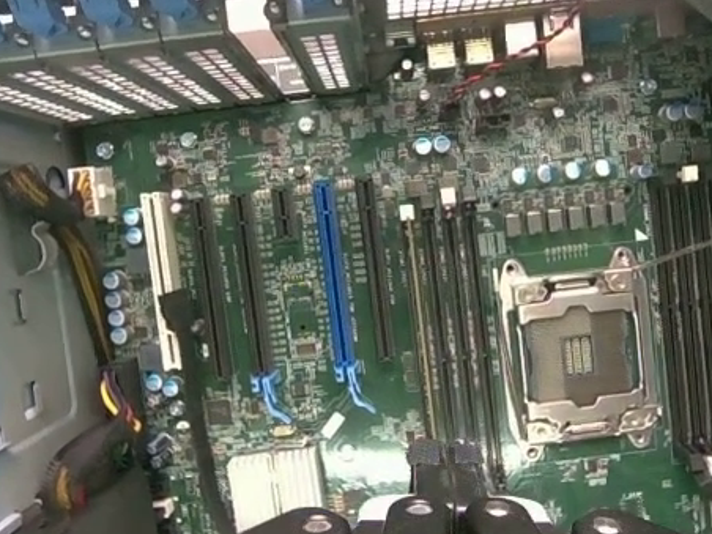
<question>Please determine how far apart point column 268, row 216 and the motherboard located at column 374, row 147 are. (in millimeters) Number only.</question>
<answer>63</answer>
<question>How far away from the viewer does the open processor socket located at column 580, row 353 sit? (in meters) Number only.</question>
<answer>0.307</answer>
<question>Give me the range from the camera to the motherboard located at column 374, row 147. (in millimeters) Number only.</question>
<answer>309</answer>
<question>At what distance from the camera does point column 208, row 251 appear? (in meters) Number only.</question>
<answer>0.311</answer>
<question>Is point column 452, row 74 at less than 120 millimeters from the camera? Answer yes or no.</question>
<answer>No</answer>
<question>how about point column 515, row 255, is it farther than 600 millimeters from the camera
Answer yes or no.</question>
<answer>No</answer>
